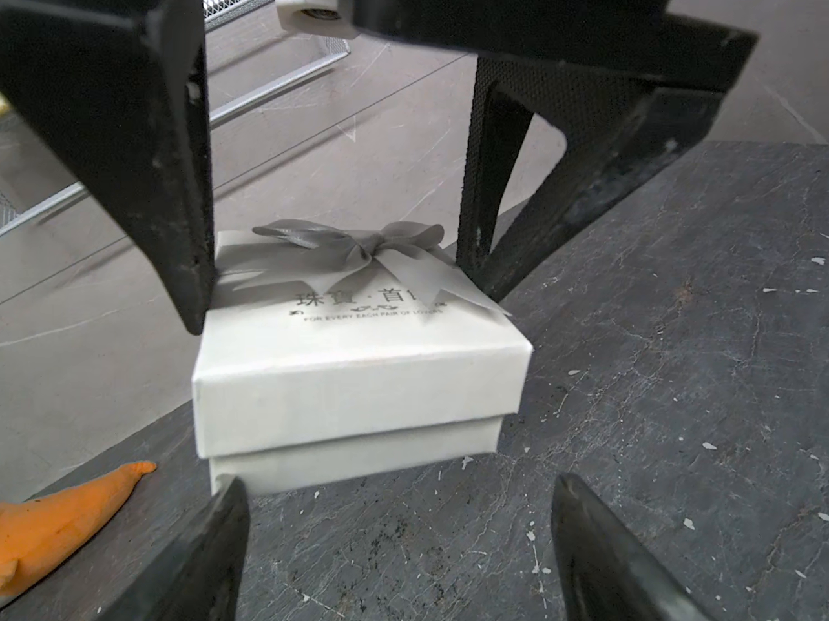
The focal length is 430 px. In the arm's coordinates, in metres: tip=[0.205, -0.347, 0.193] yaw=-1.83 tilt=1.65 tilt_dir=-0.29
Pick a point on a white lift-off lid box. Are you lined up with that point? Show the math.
White lift-off lid box: pixel (356, 376)
Spot straight below the gripper: (399, 507)
Error right in the picture ≈ 0.001 m
Error up in the picture ≈ 0.008 m
Picture right, in the arm's axes = (cos(yaw), sin(yaw)) = (cos(-1.83), sin(-1.83)) = (-0.256, -0.967)
Picture up, in the arm's axes = (-sin(yaw), cos(yaw)) = (0.967, -0.256)
Move = error right × picture right + error up × picture up = 0.001 × (-0.256, -0.967) + 0.008 × (0.967, -0.256) = (0.007, -0.003) m
New position = tip + move = (0.205, -0.347) + (0.007, -0.003) = (0.212, -0.350) m
Length of the move = √(0.007² + (-0.003)²) = 0.008 m
Lined up (within 0.02 m)? 0.008 < 0.02, so yes
